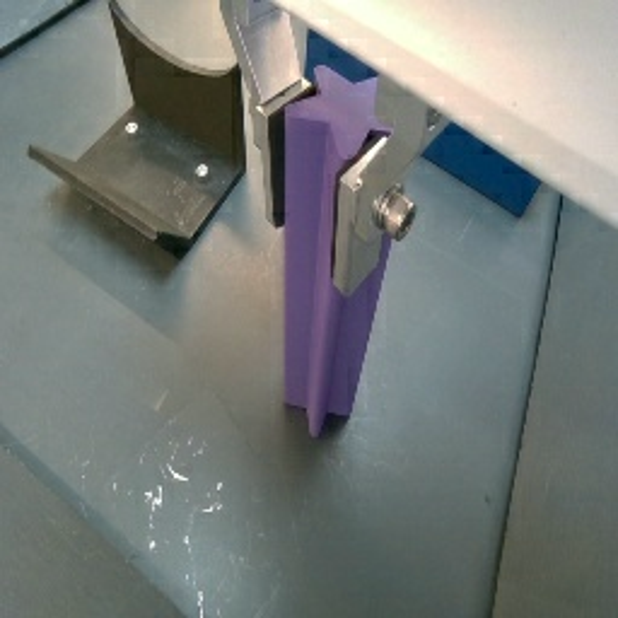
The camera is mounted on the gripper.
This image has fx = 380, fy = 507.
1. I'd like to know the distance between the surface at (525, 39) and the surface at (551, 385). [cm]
23 cm
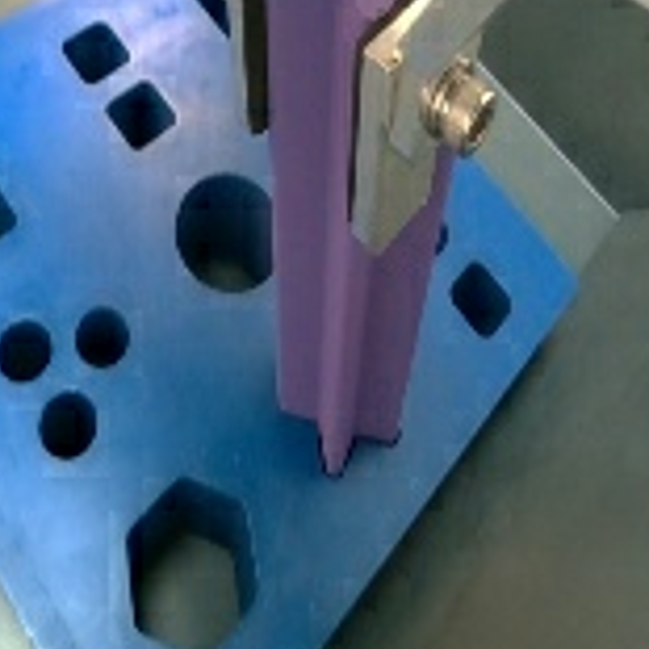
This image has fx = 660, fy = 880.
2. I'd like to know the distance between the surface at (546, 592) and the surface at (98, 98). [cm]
22 cm
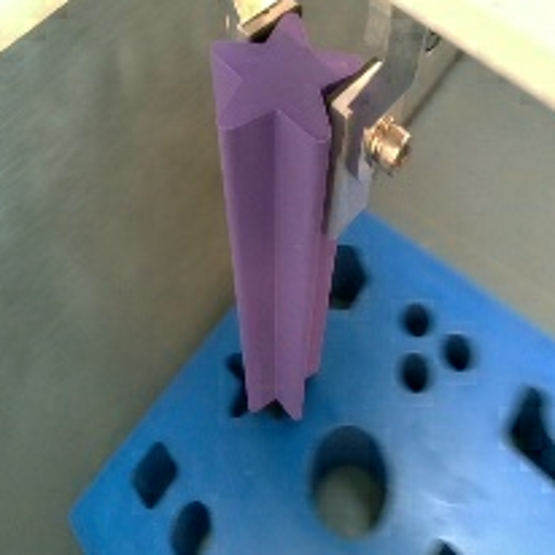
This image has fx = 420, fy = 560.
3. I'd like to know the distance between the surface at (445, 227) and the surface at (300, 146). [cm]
26 cm
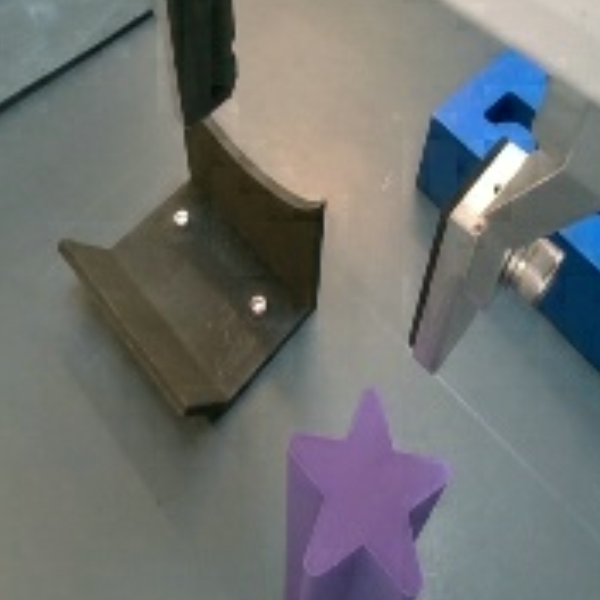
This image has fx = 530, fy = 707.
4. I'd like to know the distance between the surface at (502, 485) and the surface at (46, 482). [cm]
25 cm
